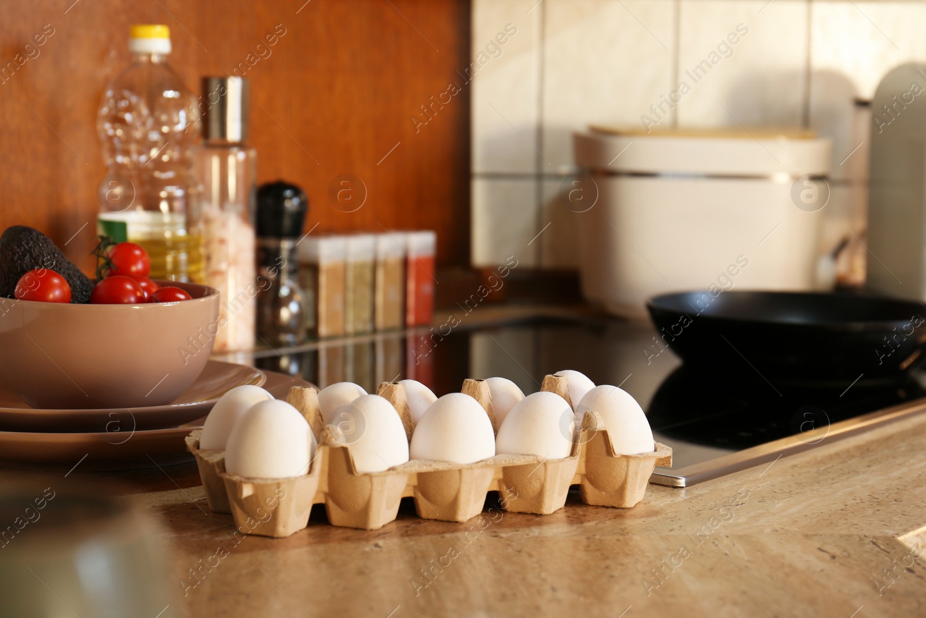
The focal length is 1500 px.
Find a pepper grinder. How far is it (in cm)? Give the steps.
Location: (280, 264)
Edge pixels: (279, 180), (280, 344)
Size in pixels = sqrt((280 - 279)^2 + (344 - 180)^2) = 164 px
Real size: about 13.3 cm
Depth = focal length * real size / size in pixels = 1500 * 13.3 / 164 = 121.6 cm
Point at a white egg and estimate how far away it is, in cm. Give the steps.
Location: (271, 442)
Edge pixels: (225, 455), (311, 431)
Size in pixels = sqrt((311 - 225)^2 + (455 - 431)^2) = 89 px
Real size: about 4.5 cm
Depth = focal length * real size / size in pixels = 1500 * 4.5 / 89 = 75.8 cm
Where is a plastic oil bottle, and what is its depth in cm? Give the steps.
Location: (150, 158)
Edge pixels: (139, 25), (161, 277)
Size in pixels = sqrt((161 - 139)^2 + (277 - 25)^2) = 253 px
Real size: about 19.8 cm
Depth = focal length * real size / size in pixels = 1500 * 19.8 / 253 = 117.4 cm
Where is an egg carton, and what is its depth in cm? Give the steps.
Location: (423, 475)
Edge pixels: (205, 486), (671, 460)
Size in pixels = sqrt((671 - 205)^2 + (486 - 460)^2) = 467 px
Real size: about 24.7 cm
Depth = focal length * real size / size in pixels = 1500 * 24.7 / 467 = 79.3 cm
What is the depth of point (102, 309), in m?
0.850
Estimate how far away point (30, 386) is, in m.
0.861
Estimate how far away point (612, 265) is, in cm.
135.3
